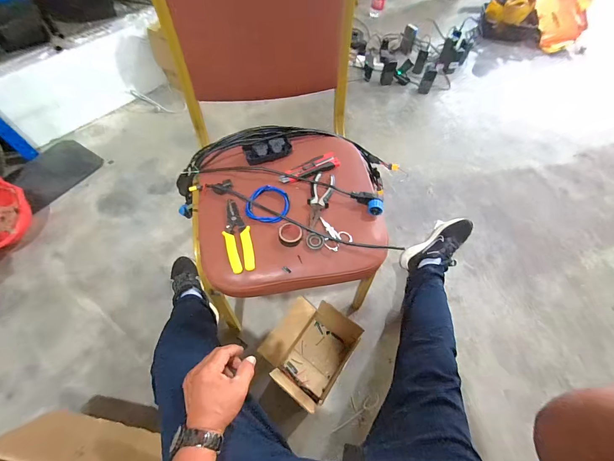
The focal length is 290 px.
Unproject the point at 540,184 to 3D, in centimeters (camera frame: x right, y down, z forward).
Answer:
(95.9, -18.9, 117.5)

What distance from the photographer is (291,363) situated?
848mm

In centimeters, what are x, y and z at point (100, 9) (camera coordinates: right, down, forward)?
(-83.2, -89.3, 115.4)

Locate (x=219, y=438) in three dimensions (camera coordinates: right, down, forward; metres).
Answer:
(-0.120, 0.285, 0.391)

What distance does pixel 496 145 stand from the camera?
1372 mm

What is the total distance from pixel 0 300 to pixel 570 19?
9.503ft

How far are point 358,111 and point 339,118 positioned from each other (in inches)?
28.75

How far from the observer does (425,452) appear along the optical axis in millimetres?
492

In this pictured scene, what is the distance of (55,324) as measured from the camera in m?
0.888

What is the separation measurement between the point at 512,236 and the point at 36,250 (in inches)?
67.85

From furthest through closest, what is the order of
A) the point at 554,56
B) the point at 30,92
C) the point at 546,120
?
the point at 554,56 > the point at 546,120 > the point at 30,92

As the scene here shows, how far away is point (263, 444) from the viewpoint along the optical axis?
0.464m

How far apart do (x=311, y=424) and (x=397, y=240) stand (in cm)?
66.8

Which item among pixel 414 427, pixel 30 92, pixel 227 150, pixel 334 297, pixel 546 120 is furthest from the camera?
pixel 546 120

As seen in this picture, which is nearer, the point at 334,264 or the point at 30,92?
the point at 334,264

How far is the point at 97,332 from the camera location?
2.888ft

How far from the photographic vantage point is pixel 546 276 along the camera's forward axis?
101.1 cm

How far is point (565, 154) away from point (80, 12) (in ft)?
6.907

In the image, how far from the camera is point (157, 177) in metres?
1.141

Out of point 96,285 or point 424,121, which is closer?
point 96,285

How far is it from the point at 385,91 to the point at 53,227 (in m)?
1.597

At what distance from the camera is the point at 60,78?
3.709ft

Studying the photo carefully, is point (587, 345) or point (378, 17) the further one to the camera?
point (378, 17)
